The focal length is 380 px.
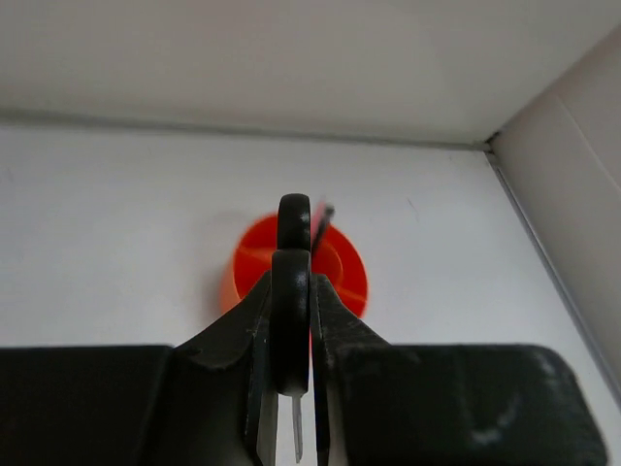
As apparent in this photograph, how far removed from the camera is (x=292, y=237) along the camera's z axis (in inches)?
4.62

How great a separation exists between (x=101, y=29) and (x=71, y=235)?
0.213 m

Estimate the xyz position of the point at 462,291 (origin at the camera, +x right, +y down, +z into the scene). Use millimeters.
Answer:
(232, 82, 588)

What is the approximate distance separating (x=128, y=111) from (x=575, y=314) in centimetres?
80.0

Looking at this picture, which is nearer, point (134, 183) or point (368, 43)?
point (134, 183)

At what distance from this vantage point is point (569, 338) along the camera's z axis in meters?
0.640

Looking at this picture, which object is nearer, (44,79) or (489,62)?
(44,79)

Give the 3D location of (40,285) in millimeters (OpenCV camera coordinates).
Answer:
(-265, 46, 365)

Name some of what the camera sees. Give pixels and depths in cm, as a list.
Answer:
- black-handled scissors (289,292): 10.4 cm

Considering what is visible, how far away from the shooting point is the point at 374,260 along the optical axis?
0.545 m

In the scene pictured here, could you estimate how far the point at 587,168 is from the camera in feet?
2.245

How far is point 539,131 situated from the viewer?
75.4 centimetres

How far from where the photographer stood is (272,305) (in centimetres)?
10.4

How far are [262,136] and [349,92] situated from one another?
14.6 centimetres

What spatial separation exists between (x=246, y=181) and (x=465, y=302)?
0.374m

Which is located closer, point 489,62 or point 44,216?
point 44,216

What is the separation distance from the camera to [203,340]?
82mm

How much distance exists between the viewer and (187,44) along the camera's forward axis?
1.380 feet
